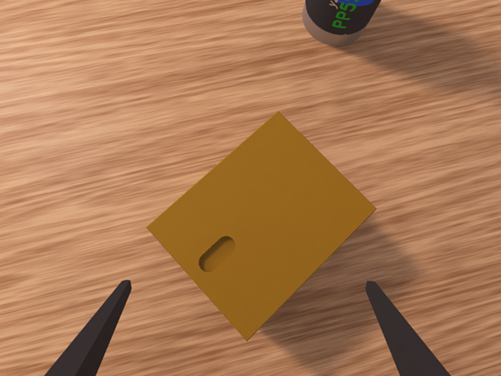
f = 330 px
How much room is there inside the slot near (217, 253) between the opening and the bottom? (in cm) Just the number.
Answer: 0.3
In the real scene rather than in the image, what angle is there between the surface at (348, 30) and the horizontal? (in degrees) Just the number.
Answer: 90
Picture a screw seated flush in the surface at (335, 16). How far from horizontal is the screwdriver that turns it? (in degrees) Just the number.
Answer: 0
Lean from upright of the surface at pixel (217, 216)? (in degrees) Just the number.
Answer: 90
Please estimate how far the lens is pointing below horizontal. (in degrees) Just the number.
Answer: 78
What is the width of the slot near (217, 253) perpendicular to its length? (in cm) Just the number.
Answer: 1.1
